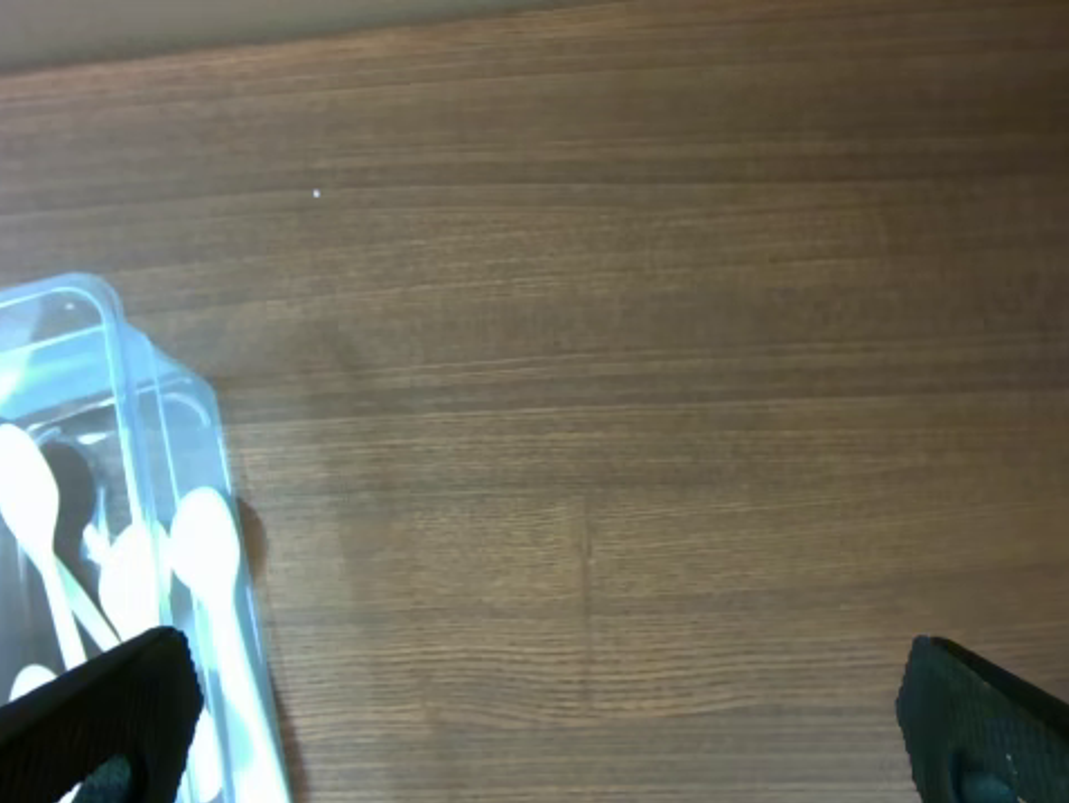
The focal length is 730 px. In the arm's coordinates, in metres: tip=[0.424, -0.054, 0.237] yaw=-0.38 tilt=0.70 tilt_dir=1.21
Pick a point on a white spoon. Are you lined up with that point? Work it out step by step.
White spoon: pixel (202, 530)
Going straight down, the gripper lands at: (559, 623)
Offset right in the image: about -0.168 m
Offset up in the image: about 0.041 m
Image right, in the arm's axes = (cos(yaw), sin(yaw)) = (cos(-0.38), sin(-0.38)) = (0.929, -0.371)
Image up, in the arm's axes = (-sin(yaw), cos(yaw)) = (0.371, 0.929)
Move = offset right * image right + offset up * image up = -0.168 * (0.929, -0.371) + 0.041 * (0.371, 0.929) = (-0.141, 0.100) m
Target = tip + move = (0.424, -0.054) + (-0.141, 0.100) = (0.283, 0.046) m
Length of the move = sqrt((-0.141)^2 + 0.100^2) = 0.173 m
Lined up (within 0.02 m)? 0.173 >= 0.02, so no
